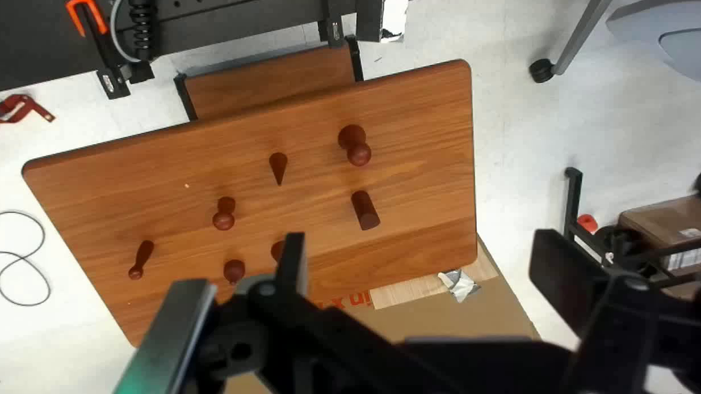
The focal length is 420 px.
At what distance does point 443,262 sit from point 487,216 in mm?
949

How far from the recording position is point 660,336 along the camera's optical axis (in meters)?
0.112

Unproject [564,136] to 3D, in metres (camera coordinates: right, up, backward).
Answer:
(0.751, 0.213, -1.463)

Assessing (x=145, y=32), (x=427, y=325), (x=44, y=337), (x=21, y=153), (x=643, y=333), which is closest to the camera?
(x=643, y=333)

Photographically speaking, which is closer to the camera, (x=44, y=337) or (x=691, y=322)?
(x=691, y=322)

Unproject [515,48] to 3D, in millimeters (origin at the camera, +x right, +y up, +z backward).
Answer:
(507, 457, -1283)

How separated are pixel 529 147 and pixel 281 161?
1167 millimetres

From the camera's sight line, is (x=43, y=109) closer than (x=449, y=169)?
No

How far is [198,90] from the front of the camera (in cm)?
110.7

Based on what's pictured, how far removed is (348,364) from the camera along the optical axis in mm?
80

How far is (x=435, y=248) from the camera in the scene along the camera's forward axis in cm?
69.8

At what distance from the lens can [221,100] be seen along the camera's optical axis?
1118mm

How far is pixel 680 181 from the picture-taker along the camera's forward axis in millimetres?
1639

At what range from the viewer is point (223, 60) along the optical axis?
1.189 meters

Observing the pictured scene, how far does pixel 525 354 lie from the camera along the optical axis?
9.1 cm

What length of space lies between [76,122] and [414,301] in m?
1.112

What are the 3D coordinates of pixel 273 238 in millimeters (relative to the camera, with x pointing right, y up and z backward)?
(-117, -63, -633)

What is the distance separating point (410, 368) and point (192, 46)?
515 mm

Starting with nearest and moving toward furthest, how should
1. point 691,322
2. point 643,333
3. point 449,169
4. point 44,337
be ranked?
point 643,333 < point 691,322 < point 449,169 < point 44,337

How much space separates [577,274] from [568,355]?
4.9 centimetres

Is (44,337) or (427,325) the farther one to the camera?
(44,337)

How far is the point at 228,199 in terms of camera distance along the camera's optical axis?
0.584 metres

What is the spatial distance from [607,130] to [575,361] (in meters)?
1.667
